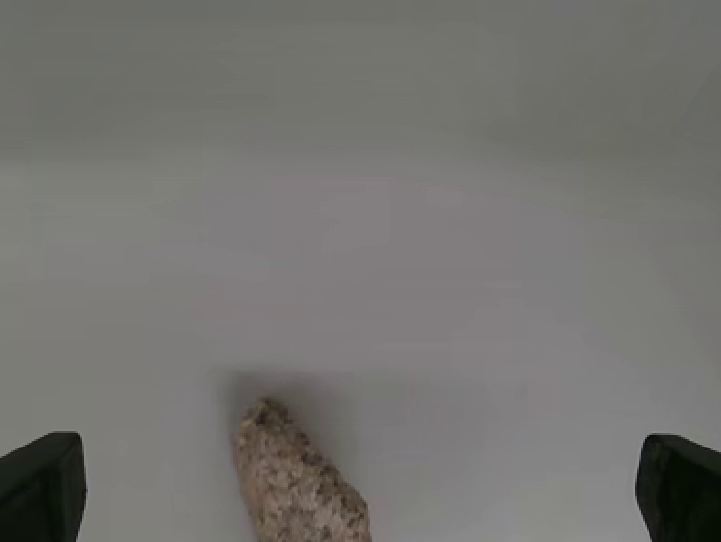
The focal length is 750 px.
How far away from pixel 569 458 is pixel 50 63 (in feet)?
0.566

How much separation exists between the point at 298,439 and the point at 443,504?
0.051 m

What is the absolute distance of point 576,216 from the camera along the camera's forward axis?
0.674 feet

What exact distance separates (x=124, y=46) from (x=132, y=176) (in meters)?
0.033

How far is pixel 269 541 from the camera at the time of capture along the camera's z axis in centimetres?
17.9

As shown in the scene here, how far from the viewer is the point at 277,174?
197mm

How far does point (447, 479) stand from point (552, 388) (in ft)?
0.124

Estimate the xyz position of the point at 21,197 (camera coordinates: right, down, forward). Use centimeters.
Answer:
(-8.8, -1.9, 19.0)

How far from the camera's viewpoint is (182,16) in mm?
193

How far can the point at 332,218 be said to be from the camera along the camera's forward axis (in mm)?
199

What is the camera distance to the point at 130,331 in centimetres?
19.5

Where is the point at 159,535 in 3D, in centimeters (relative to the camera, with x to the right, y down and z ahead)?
(-5.5, 7.3, 19.7)

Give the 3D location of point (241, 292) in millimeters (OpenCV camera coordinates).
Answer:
(-32, 6, 197)

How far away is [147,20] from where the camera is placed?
0.192 meters

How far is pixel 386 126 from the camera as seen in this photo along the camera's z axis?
0.199m

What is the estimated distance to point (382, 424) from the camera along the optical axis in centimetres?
20.3

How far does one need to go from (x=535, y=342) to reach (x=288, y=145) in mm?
84

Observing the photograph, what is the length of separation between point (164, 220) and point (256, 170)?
0.027 metres
